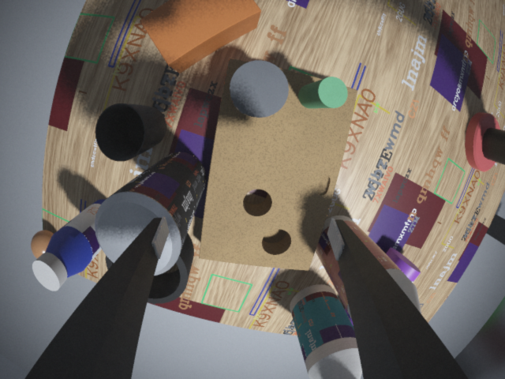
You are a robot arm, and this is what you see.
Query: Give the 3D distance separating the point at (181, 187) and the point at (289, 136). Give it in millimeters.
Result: 106
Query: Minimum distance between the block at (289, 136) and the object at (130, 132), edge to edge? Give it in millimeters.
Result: 51
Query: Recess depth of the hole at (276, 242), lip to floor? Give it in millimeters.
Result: 24
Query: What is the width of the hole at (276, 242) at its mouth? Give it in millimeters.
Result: 30
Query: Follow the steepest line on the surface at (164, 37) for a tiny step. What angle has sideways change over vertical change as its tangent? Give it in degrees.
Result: 90
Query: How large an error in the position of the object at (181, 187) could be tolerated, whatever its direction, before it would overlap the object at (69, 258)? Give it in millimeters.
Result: 61
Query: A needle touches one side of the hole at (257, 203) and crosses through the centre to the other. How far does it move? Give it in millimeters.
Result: 27
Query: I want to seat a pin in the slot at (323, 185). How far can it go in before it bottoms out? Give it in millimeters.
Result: 3
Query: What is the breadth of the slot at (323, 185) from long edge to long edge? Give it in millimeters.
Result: 11
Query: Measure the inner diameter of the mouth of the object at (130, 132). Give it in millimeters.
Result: 44
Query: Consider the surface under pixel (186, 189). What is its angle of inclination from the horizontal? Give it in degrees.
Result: 90
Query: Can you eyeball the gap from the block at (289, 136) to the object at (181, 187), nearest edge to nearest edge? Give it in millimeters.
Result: 4
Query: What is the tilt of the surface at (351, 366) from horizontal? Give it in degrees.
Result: 56
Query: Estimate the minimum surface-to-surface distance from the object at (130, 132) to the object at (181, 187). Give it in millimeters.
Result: 14
